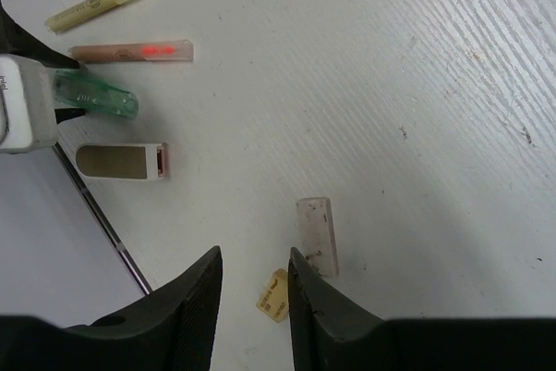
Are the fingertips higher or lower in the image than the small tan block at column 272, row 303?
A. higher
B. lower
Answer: A.
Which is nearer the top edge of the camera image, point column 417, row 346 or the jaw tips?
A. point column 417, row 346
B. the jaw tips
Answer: B.
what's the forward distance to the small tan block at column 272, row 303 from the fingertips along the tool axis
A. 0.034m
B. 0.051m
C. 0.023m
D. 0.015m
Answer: A.
